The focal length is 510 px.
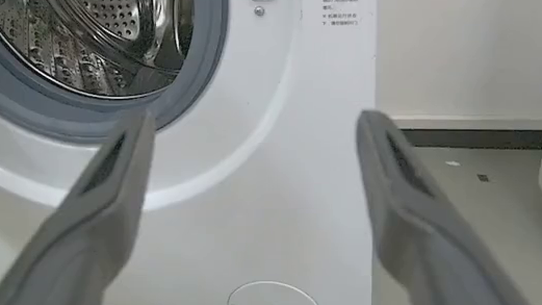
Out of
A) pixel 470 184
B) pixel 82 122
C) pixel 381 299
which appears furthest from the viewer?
pixel 470 184

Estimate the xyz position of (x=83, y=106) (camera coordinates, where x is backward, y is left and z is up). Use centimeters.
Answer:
(-58.4, 21.8, 5.4)

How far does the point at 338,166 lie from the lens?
502 millimetres

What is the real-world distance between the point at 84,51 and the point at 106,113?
0.35 m

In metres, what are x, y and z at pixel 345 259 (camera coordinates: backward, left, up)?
(-0.566, -0.079, -0.112)

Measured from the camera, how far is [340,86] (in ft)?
1.49

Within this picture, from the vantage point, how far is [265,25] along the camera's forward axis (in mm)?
452

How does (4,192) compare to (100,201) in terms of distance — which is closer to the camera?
(100,201)

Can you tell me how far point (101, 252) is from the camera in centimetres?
8.1

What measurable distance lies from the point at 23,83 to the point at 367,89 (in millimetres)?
397

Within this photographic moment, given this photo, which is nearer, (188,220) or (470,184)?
(188,220)

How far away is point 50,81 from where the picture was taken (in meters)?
0.61

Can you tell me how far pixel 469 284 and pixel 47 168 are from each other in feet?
1.90

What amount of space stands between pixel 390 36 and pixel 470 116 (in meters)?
0.23

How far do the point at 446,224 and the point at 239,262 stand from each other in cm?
52.3

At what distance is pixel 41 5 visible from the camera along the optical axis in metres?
0.81

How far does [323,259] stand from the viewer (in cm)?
57.1

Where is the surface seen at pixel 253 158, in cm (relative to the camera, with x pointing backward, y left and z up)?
(-51.2, 1.8, -0.5)

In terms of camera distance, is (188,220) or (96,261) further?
(188,220)

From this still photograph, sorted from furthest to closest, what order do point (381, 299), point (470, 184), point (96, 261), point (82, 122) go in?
point (470, 184) > point (381, 299) > point (82, 122) > point (96, 261)

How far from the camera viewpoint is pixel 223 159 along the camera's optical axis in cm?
53.6

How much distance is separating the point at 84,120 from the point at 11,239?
0.649 feet

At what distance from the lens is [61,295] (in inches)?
2.76
